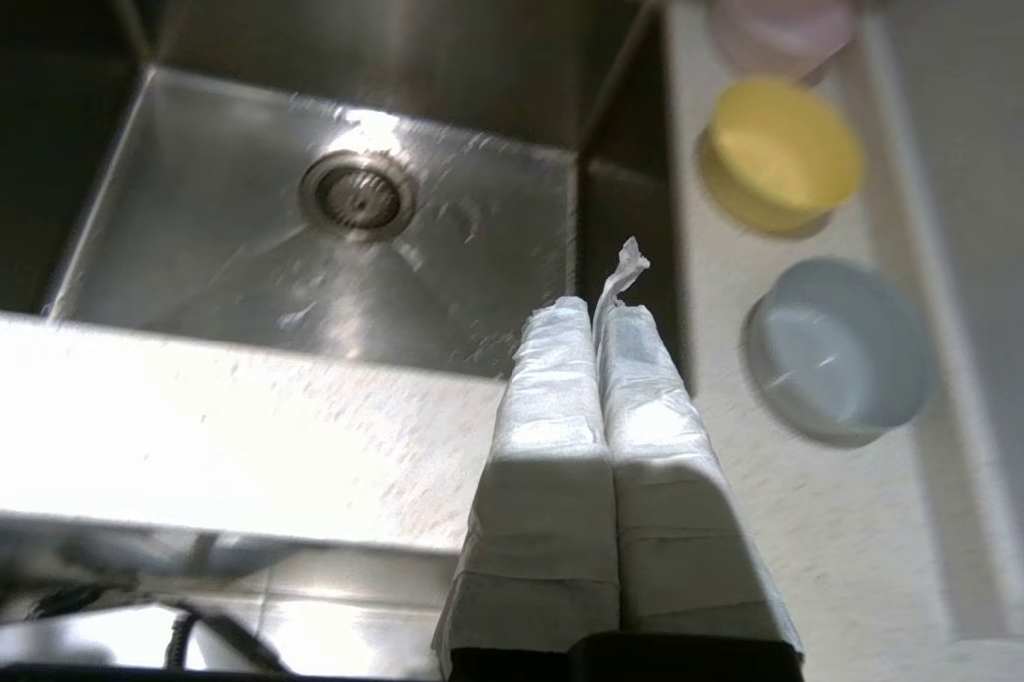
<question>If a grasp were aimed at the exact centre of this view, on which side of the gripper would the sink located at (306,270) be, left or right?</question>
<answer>left</answer>
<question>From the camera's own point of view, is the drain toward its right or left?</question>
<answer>left</answer>
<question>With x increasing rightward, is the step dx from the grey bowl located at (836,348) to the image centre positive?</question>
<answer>no</answer>
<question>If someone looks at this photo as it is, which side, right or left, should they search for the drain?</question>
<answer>left</answer>
